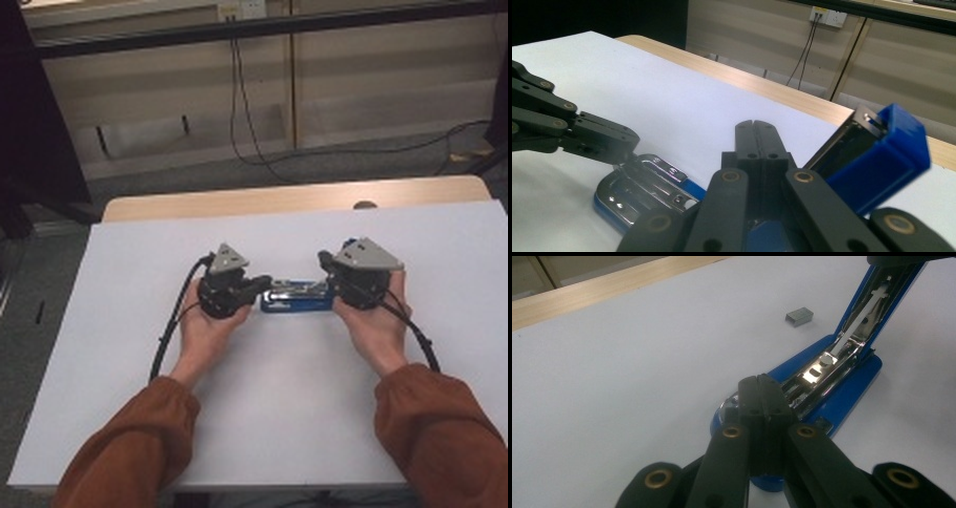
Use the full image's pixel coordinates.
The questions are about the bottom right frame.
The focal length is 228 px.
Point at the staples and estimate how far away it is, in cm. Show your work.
Pixel: (799, 317)
Edges: (787, 322), (812, 312)
Span in the image = √((812 - 787)² + (322 - 312)²) = 27 px
True span ≈ 2.6 cm
Depth = focal length × true span / span in the image = 228 × 2.6 / 27 = 22.0 cm
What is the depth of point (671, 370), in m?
0.168
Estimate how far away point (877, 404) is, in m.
0.156
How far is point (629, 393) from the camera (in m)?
0.153
